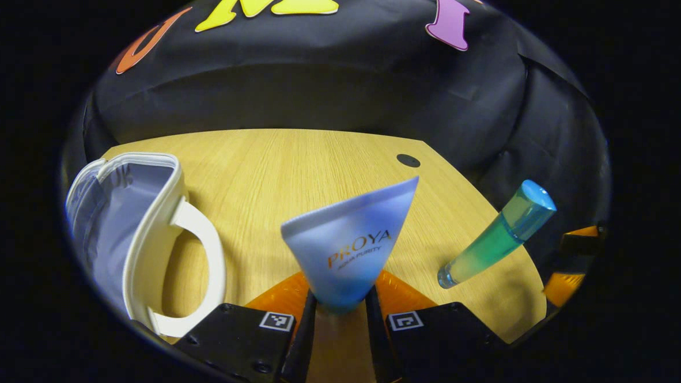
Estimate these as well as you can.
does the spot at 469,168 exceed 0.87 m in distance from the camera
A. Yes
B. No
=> B. No
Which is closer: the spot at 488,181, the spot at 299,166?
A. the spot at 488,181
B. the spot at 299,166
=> B. the spot at 299,166
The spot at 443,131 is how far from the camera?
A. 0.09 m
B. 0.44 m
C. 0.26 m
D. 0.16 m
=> B. 0.44 m
